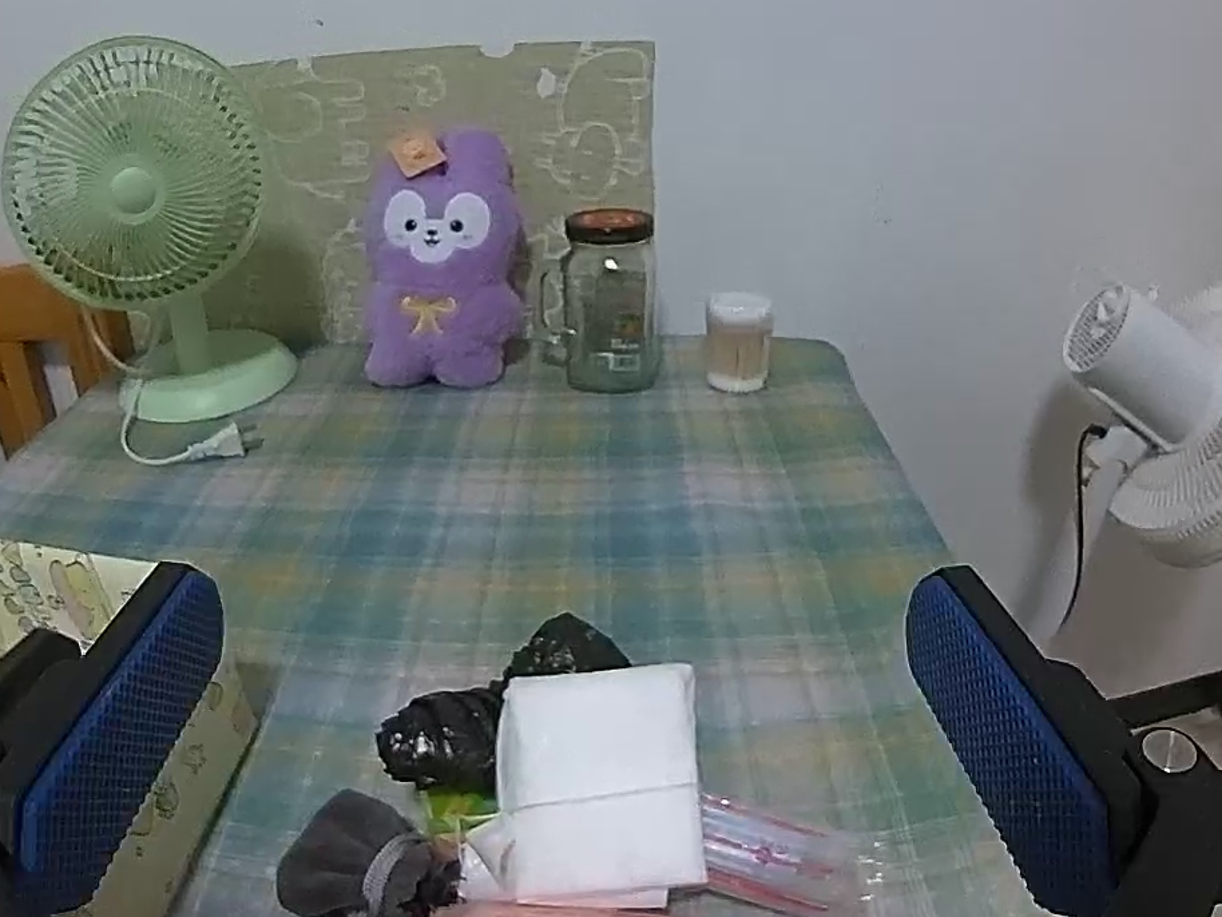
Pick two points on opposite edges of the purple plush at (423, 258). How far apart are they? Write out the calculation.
Physical size ≈ 12.2 cm
Opposite edges: (370, 260), (513, 257)
Apparent size = sqrt((513 - 370)^2 + (260 - 257)^2) = 143 px
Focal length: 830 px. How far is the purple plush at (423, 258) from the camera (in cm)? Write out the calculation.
Depth = focal length * physical size / apparent size = 830 * 12.2 / 143 = 70.8 cm
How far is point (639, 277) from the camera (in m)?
0.652
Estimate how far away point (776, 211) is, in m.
0.737
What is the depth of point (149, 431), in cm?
62.5
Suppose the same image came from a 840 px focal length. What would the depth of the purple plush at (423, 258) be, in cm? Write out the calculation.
Depth = focal length * physical size / apparent size = 840 * 12.2 / 143 = 71.7 cm
